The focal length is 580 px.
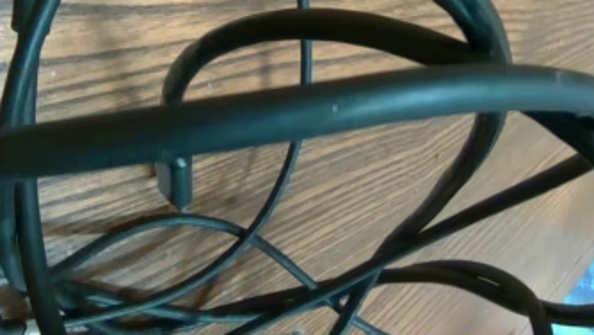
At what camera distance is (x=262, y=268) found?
0.219 meters

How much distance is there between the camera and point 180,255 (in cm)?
18.4

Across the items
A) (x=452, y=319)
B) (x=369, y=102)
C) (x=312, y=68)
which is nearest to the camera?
(x=369, y=102)

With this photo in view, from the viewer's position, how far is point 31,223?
10.9 centimetres

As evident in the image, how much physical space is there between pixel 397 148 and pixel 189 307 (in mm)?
128

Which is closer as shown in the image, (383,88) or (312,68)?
(383,88)

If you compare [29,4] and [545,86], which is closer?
[545,86]

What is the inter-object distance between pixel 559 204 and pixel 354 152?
384 mm

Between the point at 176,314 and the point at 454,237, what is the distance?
22.9 centimetres

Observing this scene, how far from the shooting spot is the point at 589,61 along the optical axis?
48.2 centimetres

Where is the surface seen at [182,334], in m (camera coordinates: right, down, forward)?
(-0.039, 0.056, 0.195)

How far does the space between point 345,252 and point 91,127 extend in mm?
220

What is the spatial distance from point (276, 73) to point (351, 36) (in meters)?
0.112

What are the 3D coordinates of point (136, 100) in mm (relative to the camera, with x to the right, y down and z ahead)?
(-43, -18, 152)

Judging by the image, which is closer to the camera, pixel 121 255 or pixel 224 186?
pixel 121 255

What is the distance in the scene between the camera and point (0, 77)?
0.123 m

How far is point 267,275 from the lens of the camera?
0.224 meters

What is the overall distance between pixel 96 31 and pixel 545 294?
2.015 ft

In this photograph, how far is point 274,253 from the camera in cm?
21.8

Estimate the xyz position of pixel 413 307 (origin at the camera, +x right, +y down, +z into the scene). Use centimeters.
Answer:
(7.0, 8.4, 35.2)

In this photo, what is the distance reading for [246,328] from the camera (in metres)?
0.211

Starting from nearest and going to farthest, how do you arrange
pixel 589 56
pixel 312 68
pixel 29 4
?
pixel 29 4 → pixel 312 68 → pixel 589 56

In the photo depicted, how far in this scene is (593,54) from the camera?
48.3 centimetres
